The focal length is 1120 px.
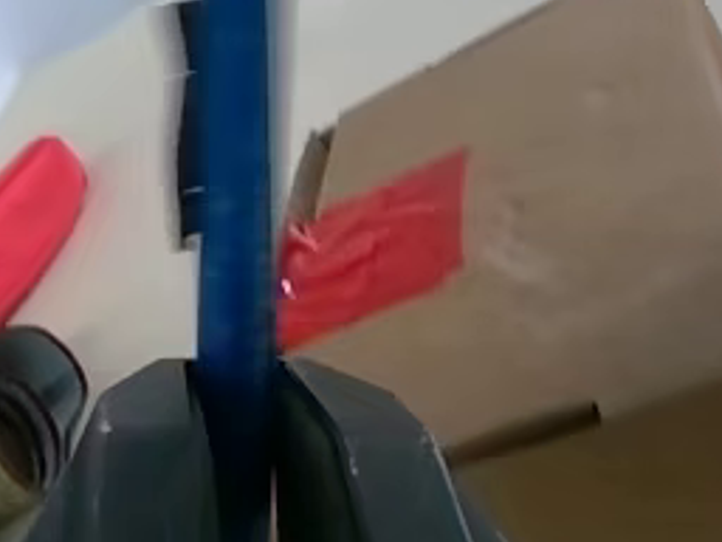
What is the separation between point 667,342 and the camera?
0.15 metres

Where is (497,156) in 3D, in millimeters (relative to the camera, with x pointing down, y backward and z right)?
(-21, -218, 24)

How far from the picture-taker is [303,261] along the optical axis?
0.23 meters

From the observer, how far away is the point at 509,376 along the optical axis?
0.16m

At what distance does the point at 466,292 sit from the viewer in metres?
0.19

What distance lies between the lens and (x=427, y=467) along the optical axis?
76 mm

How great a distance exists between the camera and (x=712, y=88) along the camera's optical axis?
19.7 centimetres

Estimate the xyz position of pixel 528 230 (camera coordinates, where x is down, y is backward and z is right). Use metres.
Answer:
(-0.007, -0.191, 0.026)

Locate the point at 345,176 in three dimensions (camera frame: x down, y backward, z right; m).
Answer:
(-0.020, -0.247, -0.004)

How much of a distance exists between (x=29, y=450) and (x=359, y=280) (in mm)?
188

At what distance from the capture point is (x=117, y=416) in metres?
0.08

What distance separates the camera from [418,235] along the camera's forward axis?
0.690 feet

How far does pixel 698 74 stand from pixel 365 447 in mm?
144

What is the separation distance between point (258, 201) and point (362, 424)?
1.9 centimetres

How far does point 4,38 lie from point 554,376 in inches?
30.39

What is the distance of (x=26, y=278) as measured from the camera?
1.640 feet
